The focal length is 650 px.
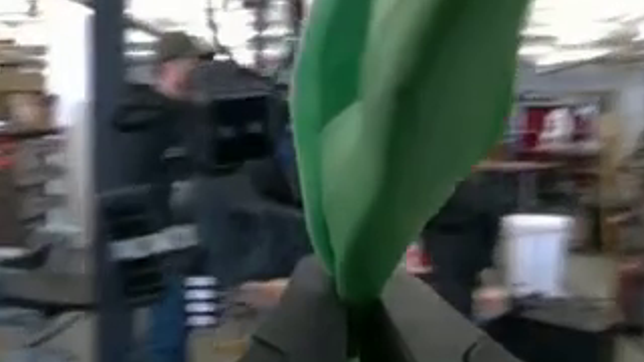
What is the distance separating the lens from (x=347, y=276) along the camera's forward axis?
0.09 metres

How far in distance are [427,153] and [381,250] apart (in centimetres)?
1.5

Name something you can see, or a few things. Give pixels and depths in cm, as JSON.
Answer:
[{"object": "stem", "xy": [353, 280], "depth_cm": 9.2}]

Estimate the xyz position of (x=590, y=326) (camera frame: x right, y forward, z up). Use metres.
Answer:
(1.012, 2.546, -0.553)

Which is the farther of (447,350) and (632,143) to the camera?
(632,143)

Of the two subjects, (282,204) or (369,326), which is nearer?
(369,326)

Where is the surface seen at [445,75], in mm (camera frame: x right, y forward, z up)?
(16, 85, 13)

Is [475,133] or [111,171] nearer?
[475,133]

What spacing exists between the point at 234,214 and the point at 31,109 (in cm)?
487.3

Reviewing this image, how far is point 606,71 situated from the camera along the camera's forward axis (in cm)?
501.4

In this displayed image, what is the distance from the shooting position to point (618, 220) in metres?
5.00

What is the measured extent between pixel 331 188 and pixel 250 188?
0.802ft

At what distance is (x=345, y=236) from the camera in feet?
0.32

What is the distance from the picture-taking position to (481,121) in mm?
91

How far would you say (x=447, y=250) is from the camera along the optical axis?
665 millimetres

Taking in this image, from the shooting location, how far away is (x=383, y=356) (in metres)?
0.08

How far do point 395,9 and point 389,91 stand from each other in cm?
1.0

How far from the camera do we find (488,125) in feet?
0.30
